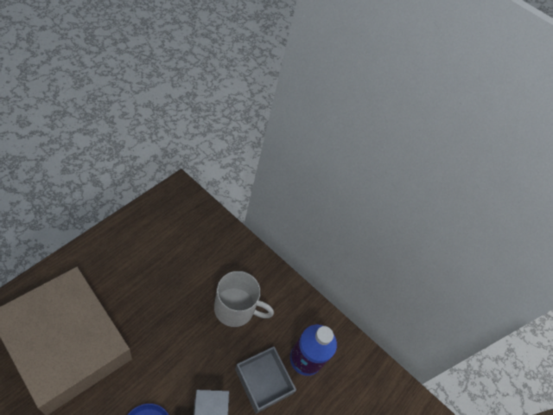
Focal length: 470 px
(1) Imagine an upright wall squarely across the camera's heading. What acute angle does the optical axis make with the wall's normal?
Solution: 54°.
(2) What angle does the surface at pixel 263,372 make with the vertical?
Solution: 90°.
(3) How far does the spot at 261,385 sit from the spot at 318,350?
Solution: 5.9 inches.
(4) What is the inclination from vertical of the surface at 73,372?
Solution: 90°.
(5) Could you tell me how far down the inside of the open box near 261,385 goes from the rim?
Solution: 1.2 inches.
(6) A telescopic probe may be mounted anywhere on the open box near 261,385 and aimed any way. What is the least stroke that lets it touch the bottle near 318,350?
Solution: 1.0 inches.
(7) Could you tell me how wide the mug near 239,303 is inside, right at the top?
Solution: 3.2 inches.
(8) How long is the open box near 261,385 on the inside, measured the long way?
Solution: 3.4 inches.
